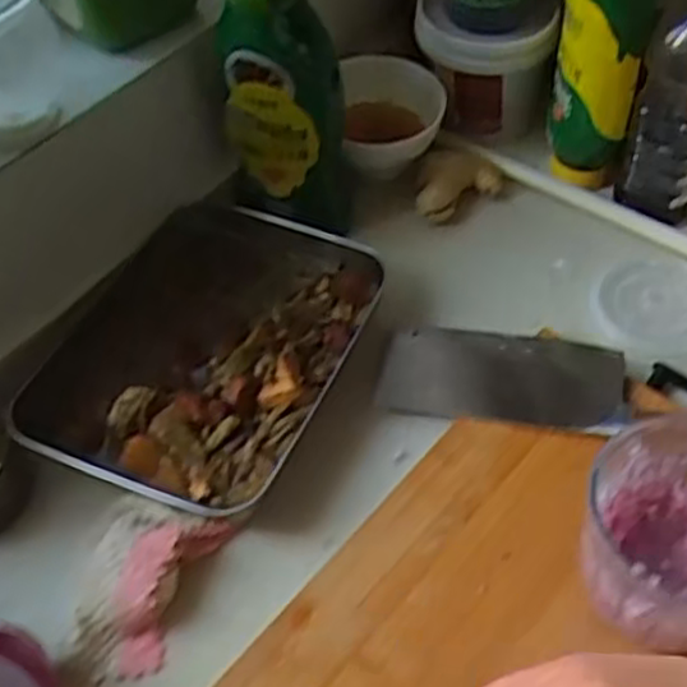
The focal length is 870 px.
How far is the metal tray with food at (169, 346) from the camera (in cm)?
66.2
